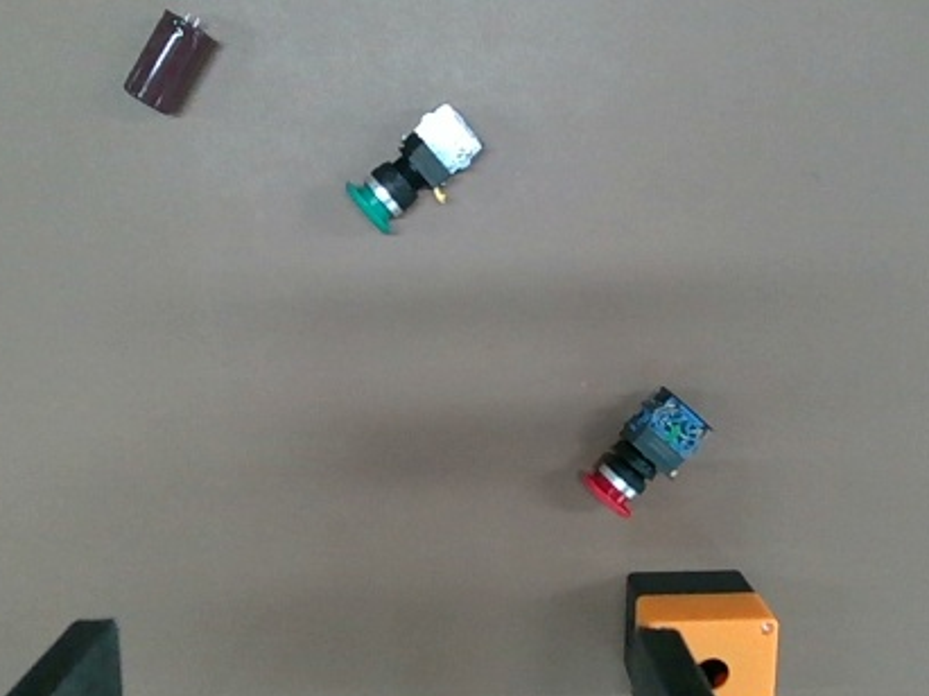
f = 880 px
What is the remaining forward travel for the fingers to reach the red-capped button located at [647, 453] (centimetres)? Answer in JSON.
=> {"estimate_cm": 35.7}
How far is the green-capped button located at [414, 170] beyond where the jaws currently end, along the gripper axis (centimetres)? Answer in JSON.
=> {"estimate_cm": 35.0}
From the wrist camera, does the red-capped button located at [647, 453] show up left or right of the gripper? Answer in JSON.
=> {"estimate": "right"}
